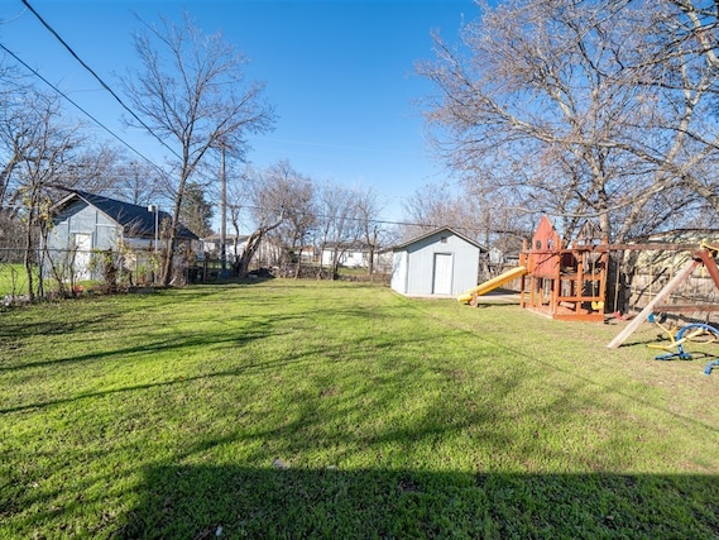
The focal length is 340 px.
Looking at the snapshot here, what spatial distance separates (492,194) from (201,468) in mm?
11340

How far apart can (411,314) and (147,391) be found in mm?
6806

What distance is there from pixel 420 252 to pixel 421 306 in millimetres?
4425

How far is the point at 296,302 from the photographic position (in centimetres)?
1078

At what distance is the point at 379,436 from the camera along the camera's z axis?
2.86 m

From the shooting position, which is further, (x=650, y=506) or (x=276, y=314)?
(x=276, y=314)

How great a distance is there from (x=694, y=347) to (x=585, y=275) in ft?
12.9

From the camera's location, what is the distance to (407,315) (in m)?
9.09

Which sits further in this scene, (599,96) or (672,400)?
(599,96)

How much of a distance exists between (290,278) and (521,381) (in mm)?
18363

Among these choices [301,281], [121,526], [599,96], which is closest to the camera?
[121,526]

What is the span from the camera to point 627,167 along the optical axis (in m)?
7.46

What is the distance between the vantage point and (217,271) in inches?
805

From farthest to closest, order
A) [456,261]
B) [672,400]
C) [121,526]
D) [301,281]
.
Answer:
[301,281] > [456,261] > [672,400] > [121,526]

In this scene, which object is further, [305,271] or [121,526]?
[305,271]

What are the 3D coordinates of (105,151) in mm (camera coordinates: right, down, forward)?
(-14981, -7010, 20603)

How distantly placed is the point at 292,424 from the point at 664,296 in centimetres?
643

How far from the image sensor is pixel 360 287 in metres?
17.8

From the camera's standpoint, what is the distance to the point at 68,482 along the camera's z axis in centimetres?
222

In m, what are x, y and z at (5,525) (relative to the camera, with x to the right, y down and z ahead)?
(-1.89, 1.37, 1.89)

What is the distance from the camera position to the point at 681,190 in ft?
27.5

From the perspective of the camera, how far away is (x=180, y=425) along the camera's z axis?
2.96 meters

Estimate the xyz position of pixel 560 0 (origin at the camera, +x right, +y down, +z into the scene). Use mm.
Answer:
(2919, -3901, 4838)
